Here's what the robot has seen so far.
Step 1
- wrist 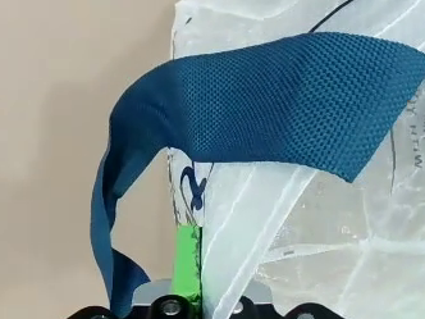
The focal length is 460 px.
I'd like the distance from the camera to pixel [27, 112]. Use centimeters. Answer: about 35.3 cm
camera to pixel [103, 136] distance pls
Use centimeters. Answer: about 37.8 cm
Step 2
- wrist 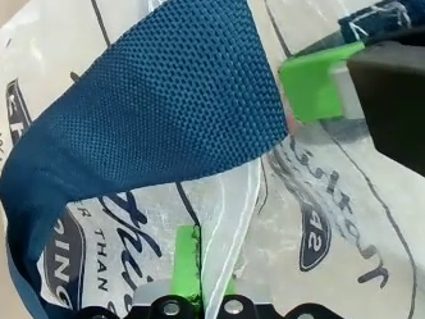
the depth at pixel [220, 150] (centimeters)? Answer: about 11.7 cm
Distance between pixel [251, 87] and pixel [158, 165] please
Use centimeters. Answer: about 3.4 cm
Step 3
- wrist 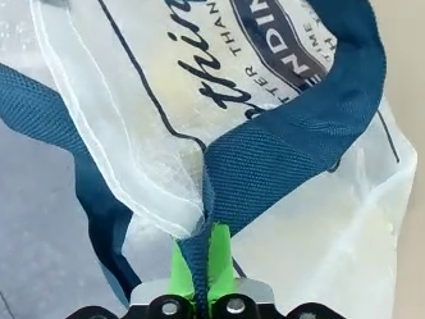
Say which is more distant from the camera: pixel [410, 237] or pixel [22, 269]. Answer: pixel [22, 269]
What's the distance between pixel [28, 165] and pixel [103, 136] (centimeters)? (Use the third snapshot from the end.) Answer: about 6.6 cm
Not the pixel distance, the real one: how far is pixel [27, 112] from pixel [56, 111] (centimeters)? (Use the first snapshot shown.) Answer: about 2.4 cm
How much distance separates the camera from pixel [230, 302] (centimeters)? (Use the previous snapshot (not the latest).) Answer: about 11.6 cm
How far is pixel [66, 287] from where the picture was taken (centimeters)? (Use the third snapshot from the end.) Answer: about 36.6 cm
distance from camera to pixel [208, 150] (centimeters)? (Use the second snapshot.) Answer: about 11.7 cm
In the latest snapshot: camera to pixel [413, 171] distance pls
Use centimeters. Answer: about 37.2 cm
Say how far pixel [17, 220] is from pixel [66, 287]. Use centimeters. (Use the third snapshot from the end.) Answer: about 6.9 cm
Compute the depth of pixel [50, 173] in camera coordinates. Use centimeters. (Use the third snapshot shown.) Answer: about 146.7 cm
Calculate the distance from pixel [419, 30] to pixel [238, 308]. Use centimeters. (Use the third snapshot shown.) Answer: about 33.8 cm
